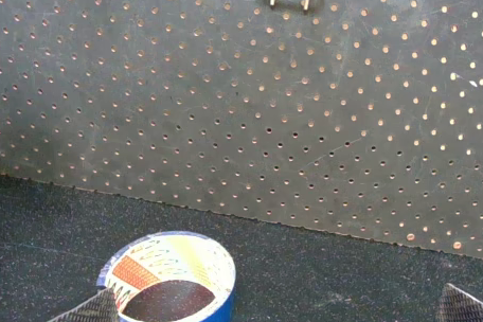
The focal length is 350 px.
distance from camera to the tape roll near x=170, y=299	27.8cm.
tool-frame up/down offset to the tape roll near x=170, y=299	Down by 13.9cm.
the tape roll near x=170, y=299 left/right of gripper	Left.
